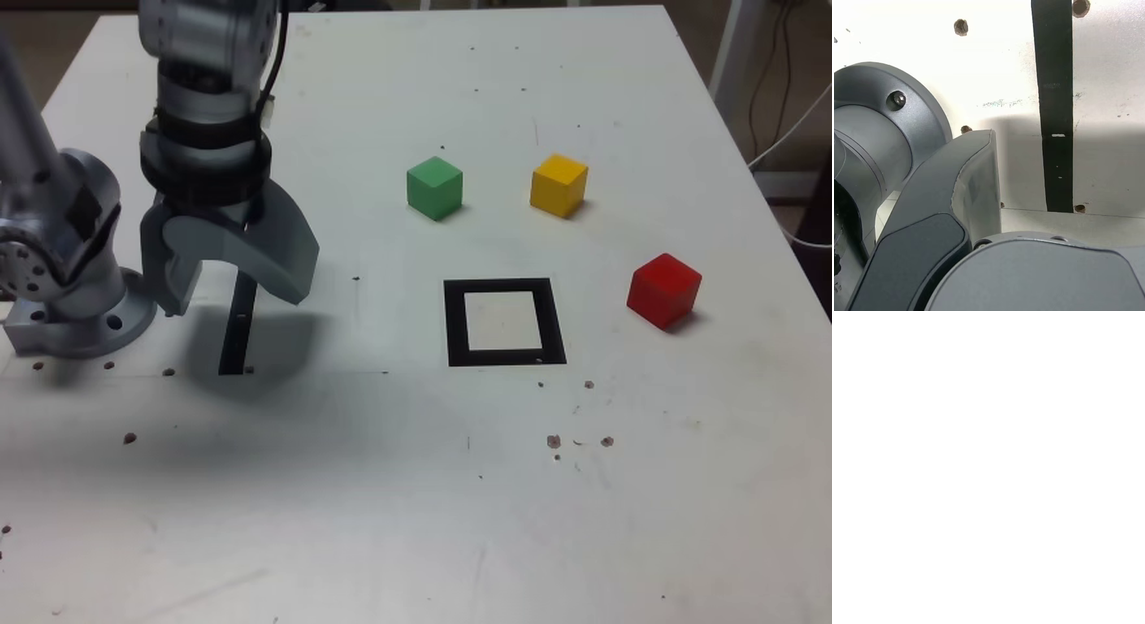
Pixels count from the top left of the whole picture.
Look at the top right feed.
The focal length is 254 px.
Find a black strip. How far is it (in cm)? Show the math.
Position in the image: (1056, 103)
Edge pixels: (1039, 106), (1072, 106)
Size in the image = 1072 - 1039 = 33 px
Actual size ~ 2.0 cm
Distance from the camera = focal length * actual size / size in the image = 254 * 2.0 / 33 = 15.4 cm
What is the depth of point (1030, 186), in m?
0.193
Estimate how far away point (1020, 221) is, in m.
0.216
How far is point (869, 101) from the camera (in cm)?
16.1
